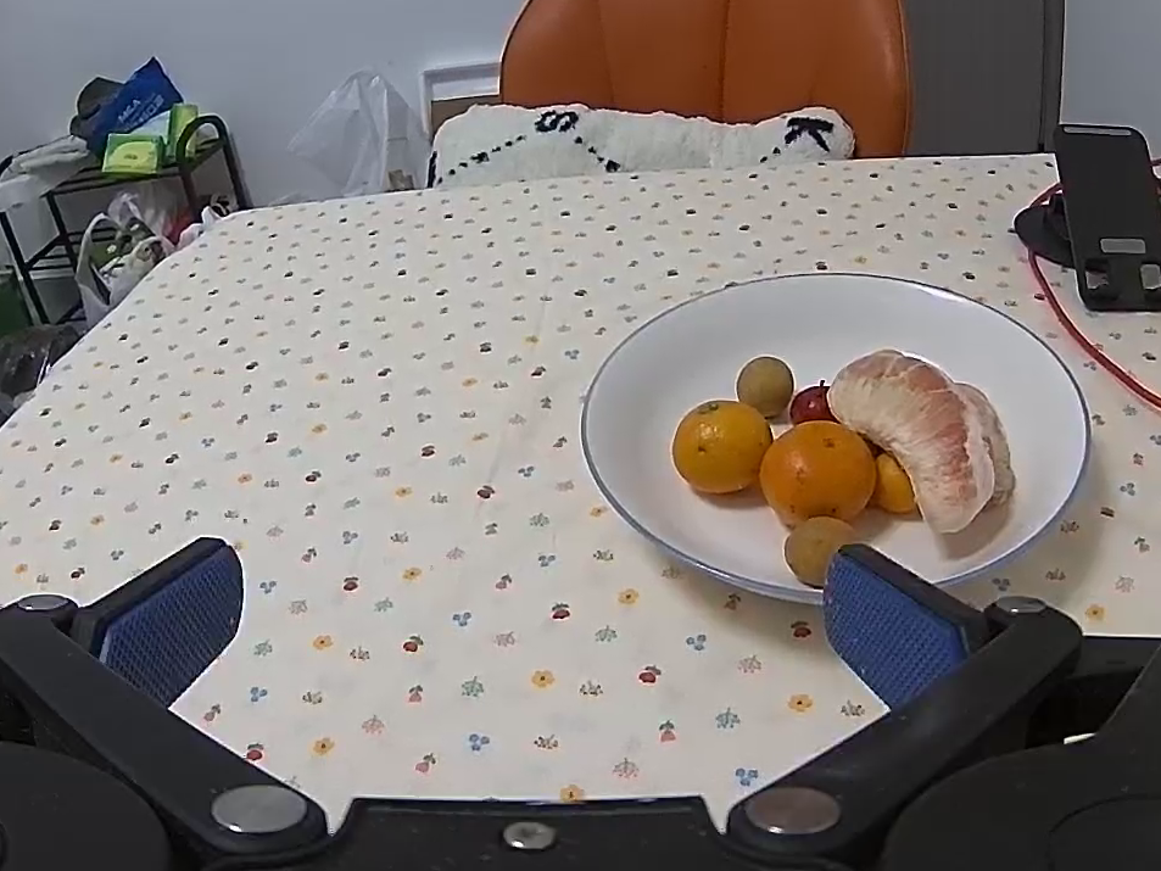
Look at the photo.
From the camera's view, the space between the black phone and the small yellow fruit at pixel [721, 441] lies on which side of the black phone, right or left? left
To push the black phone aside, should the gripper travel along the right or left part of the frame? right
